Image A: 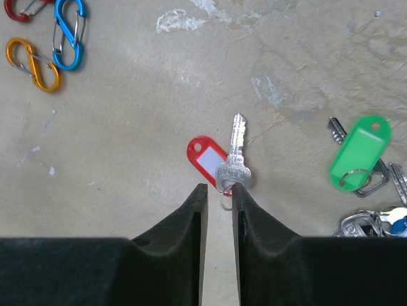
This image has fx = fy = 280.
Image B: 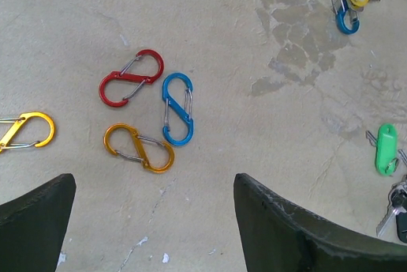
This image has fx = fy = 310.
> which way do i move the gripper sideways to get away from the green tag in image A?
Left
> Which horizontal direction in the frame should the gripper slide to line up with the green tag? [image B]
Right
